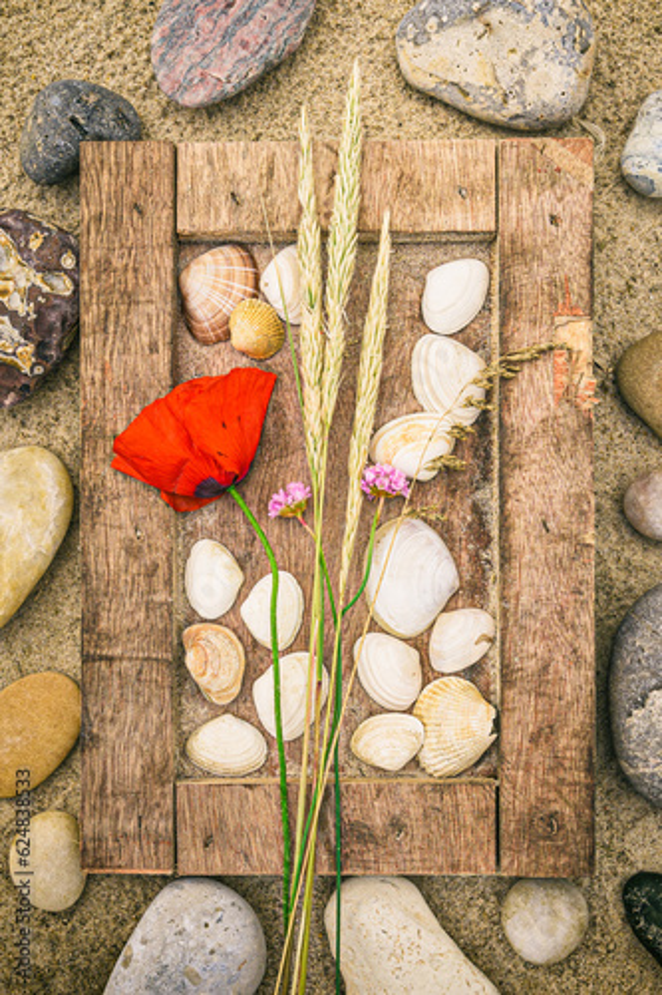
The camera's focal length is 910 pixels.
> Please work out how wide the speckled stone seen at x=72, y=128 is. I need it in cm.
About 5.2 cm.
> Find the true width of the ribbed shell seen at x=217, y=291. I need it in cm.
About 2.8 cm.
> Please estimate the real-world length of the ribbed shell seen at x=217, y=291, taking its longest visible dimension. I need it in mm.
About 42 mm.
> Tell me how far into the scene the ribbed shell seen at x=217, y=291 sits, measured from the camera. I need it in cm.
About 37.7 cm.
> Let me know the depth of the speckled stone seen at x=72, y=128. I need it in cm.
About 39.3 cm.
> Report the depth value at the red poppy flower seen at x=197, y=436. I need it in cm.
About 35.8 cm.
